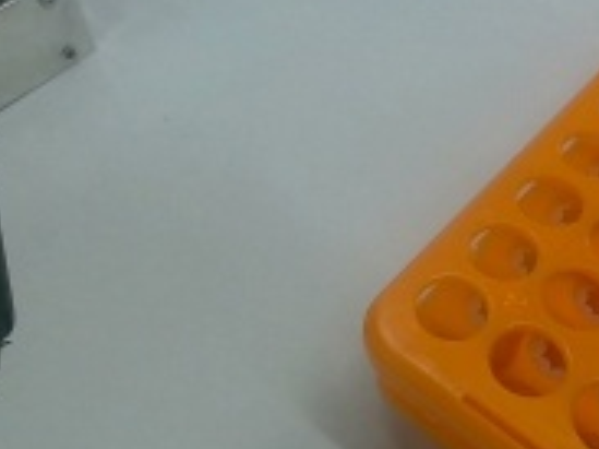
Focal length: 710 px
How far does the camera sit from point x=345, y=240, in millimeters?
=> 259
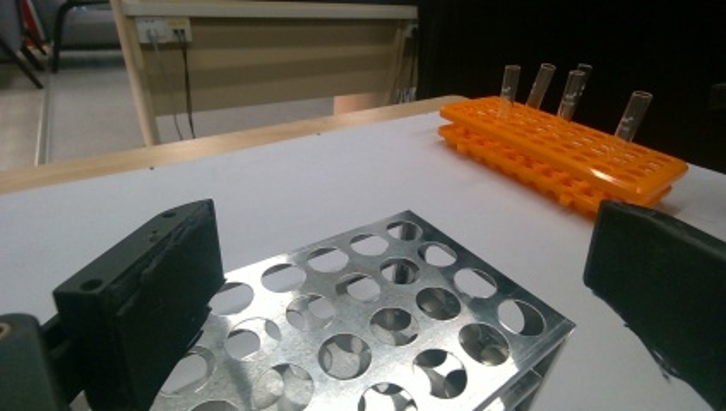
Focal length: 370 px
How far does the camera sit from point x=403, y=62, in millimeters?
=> 1841
